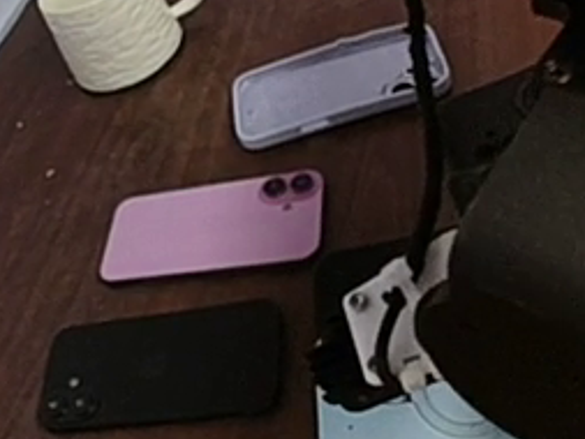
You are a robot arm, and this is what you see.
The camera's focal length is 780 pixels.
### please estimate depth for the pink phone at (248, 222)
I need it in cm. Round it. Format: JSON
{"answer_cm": 48}

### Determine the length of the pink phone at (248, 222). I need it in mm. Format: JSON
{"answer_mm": 145}

